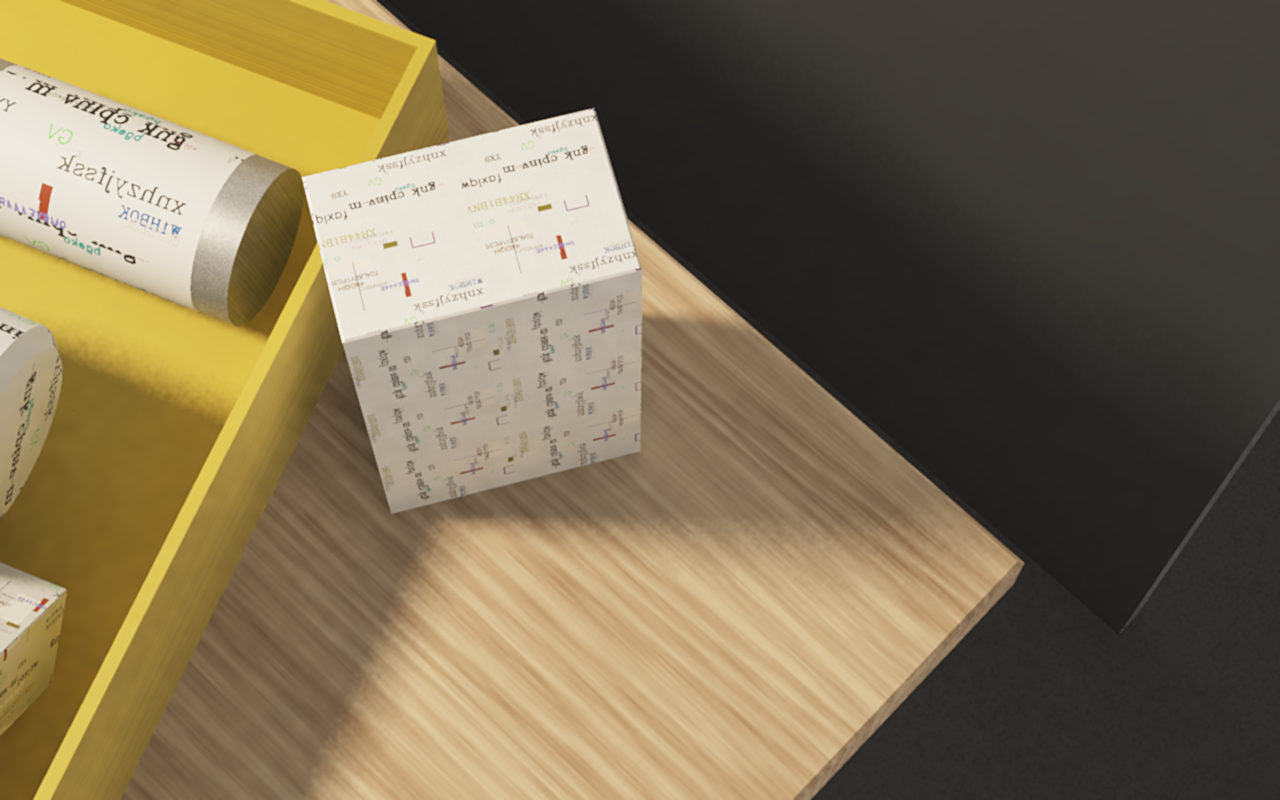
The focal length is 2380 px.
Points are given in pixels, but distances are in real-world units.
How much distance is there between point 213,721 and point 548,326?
0.687 feet

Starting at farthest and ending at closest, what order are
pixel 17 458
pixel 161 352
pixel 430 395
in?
1. pixel 161 352
2. pixel 17 458
3. pixel 430 395

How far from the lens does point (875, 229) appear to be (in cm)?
142.8

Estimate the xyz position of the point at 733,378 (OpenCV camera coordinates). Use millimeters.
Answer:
(36, -8, 913)

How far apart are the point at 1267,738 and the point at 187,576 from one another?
960mm

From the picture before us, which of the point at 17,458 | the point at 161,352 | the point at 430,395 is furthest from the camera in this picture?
the point at 161,352

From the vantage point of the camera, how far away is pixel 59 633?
85.2 cm

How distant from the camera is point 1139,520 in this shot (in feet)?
4.75

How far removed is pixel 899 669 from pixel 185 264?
301 mm

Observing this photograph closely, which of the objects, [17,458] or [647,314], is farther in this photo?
[647,314]

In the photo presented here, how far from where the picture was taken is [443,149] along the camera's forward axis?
0.77m

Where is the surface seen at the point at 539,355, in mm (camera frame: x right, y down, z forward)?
(-33, -15, 791)

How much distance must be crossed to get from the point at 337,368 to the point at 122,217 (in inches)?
3.99

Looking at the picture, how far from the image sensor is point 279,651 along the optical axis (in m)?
0.87

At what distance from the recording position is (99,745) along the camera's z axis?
2.642 ft

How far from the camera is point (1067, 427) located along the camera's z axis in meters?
1.43

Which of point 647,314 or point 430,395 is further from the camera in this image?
point 647,314

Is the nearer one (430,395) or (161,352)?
(430,395)

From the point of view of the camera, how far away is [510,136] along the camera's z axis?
0.77 m

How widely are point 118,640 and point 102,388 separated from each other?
0.14 meters

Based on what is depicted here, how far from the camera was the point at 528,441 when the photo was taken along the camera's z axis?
86.1 cm

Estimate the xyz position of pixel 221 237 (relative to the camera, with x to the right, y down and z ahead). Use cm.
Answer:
(-15.2, -5.9, 86.5)

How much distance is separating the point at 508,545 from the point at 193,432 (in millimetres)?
128
